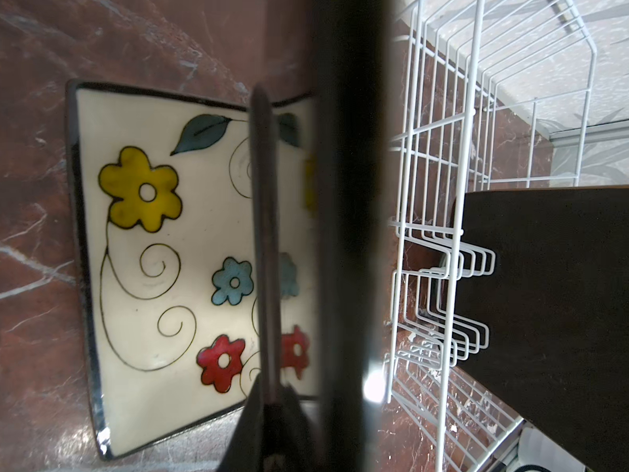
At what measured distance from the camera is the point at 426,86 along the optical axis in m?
0.367

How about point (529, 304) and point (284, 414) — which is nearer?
point (284, 414)

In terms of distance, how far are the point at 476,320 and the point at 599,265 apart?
0.126 meters

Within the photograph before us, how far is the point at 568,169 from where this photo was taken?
2.522 ft

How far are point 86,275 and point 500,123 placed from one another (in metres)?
0.636

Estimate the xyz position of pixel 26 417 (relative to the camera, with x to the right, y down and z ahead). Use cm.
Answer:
(-16.9, 9.9, 14.2)

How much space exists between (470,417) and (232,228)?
58.7cm

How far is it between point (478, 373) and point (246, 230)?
30.8 cm

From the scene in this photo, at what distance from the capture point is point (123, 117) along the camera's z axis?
0.476ft

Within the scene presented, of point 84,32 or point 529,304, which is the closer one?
point 84,32

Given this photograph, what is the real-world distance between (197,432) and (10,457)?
0.109 metres

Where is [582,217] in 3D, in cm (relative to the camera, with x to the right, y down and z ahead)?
(22.5, -1.5, 24.7)

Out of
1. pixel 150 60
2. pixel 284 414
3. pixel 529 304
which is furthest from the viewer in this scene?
pixel 529 304

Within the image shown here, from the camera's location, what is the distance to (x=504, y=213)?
309mm

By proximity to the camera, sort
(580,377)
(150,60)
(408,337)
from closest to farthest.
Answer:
(150,60) → (580,377) → (408,337)

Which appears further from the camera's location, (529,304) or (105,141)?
(529,304)

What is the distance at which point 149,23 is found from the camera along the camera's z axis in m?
0.167

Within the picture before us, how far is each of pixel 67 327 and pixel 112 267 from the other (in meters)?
0.048

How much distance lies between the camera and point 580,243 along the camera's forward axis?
249 millimetres

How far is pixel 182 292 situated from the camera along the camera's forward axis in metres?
0.179

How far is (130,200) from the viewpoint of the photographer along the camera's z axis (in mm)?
154

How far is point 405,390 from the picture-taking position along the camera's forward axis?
386mm

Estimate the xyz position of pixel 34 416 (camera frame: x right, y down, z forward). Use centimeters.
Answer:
(-16.6, 10.0, 14.4)
